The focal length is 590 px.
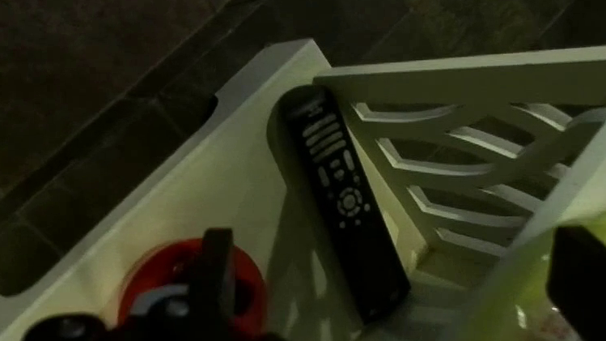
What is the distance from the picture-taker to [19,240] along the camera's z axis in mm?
498

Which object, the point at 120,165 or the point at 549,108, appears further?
the point at 120,165

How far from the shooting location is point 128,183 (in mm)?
531

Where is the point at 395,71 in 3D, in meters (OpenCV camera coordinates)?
(0.066, -0.071, 0.429)

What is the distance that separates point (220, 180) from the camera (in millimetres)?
477

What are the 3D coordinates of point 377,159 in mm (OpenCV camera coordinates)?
(67, -9, 542)

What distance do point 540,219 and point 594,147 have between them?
0.04 m

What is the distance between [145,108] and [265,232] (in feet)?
0.52

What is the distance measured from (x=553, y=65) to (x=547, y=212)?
113mm

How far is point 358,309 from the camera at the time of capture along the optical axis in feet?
1.85

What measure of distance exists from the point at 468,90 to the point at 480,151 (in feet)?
0.19

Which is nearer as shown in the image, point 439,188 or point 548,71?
point 548,71

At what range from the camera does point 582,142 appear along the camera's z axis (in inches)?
13.81

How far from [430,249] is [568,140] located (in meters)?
0.27

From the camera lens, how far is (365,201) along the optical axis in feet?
1.73

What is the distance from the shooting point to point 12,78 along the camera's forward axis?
586 millimetres

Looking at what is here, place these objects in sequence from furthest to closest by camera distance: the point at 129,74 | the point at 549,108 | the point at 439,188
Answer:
the point at 129,74
the point at 439,188
the point at 549,108

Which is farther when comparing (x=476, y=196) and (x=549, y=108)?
(x=476, y=196)

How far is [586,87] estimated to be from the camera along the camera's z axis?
31.7cm

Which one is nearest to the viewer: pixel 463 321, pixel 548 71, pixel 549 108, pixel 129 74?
pixel 463 321

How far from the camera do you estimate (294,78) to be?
505 mm

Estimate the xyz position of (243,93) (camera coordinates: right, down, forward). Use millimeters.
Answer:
(-52, -66, 506)

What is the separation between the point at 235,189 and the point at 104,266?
0.388 ft
